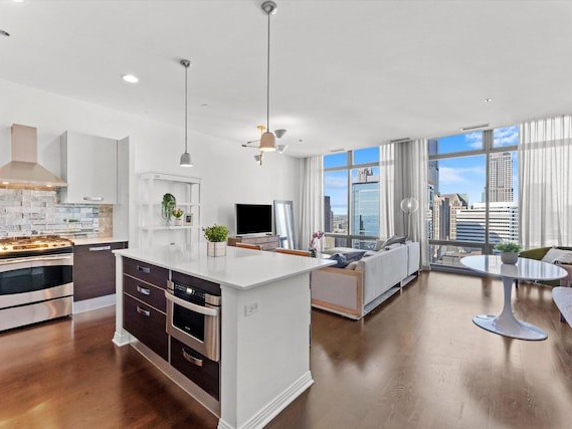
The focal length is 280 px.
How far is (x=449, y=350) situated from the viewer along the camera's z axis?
2.81m

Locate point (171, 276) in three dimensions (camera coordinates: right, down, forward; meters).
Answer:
(-0.88, 0.48, 2.15)

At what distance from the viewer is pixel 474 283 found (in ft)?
17.5

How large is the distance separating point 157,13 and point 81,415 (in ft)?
9.88

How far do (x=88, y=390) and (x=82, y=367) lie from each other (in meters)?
0.41

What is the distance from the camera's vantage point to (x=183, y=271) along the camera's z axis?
195cm

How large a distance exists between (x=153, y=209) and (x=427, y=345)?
4.53m

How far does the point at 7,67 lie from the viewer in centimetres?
313

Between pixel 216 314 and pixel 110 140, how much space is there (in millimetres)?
3640

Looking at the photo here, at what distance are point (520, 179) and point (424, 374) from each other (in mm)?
4951

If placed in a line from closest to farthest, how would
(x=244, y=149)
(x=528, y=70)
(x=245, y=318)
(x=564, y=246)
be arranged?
(x=245, y=318), (x=528, y=70), (x=564, y=246), (x=244, y=149)

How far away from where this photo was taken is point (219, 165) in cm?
625

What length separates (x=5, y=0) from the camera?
2124 mm

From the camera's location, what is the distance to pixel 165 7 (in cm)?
222

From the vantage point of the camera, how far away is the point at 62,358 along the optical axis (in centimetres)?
255

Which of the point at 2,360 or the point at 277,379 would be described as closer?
the point at 277,379

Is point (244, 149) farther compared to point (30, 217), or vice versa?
point (244, 149)

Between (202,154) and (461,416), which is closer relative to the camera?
(461,416)

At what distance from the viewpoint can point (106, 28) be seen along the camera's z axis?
8.09ft

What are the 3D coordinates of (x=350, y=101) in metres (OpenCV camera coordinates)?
(0.95, -1.68, 4.27)

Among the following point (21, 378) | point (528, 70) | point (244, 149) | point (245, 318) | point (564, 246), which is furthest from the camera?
point (244, 149)

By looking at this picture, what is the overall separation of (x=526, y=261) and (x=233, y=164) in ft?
17.8

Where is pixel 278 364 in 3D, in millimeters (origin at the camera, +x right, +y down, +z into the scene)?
(-52, 1027, 1952)
